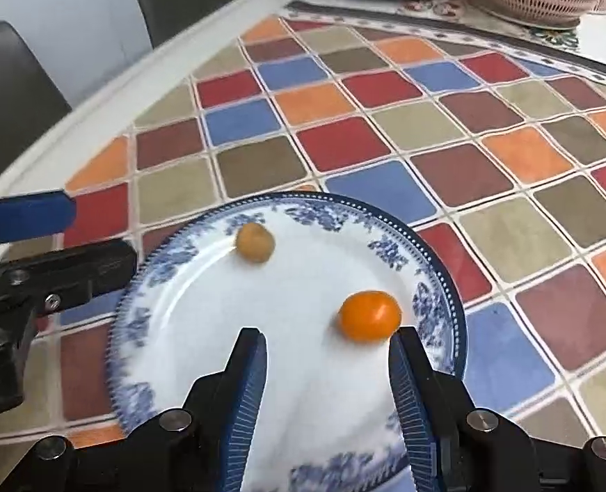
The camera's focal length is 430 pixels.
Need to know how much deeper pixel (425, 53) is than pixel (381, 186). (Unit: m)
It's 0.142 m deeper.
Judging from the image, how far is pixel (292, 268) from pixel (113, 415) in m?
0.151 m
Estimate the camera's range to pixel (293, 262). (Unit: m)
Approximately 0.288 m.
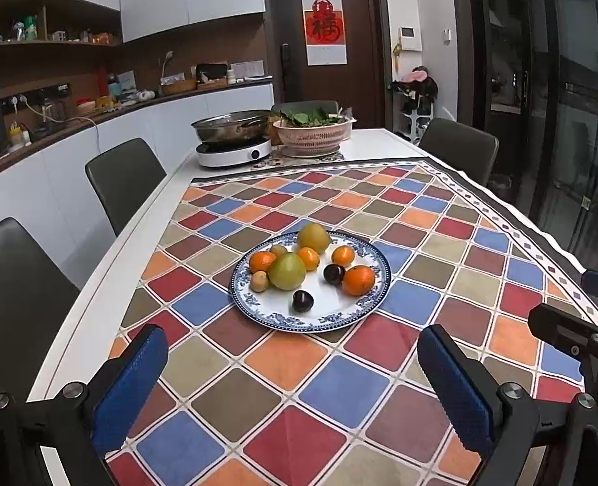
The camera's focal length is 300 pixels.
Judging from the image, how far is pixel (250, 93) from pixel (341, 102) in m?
0.867 m
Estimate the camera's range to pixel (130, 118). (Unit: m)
Approximately 1.509 m.
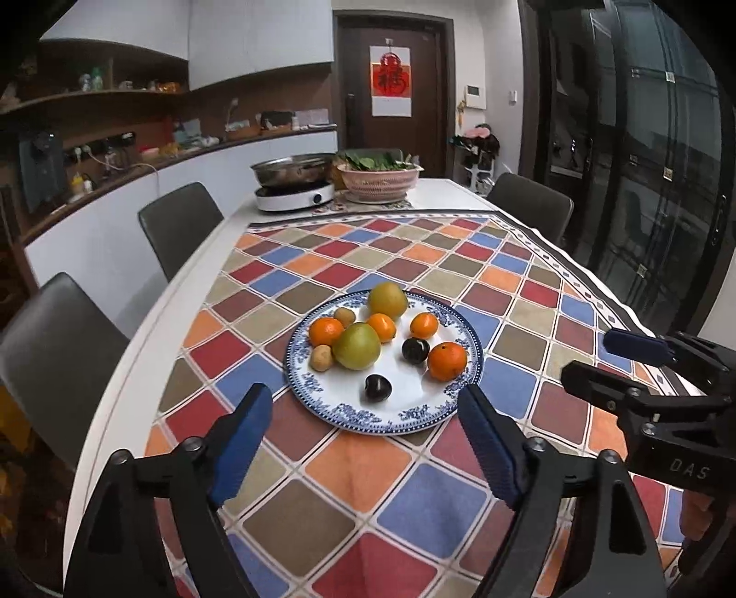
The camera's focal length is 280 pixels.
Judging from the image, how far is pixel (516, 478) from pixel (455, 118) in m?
2.490 m
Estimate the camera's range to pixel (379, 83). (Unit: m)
Approximately 1.733 m.
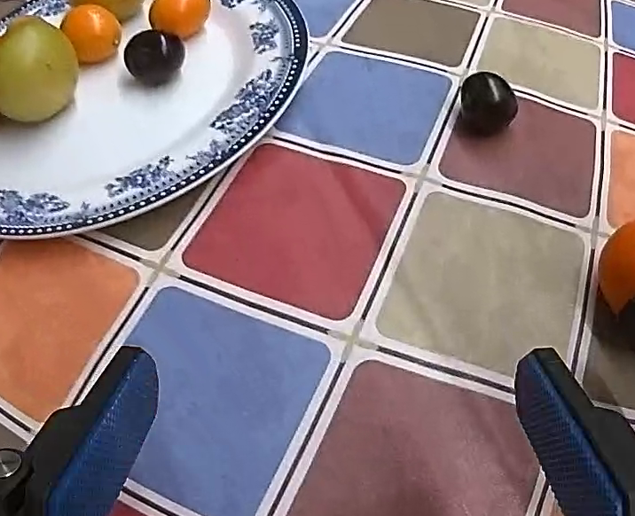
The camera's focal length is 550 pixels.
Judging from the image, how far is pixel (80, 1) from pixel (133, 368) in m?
0.245 m
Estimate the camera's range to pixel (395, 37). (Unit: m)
Approximately 0.274 m.
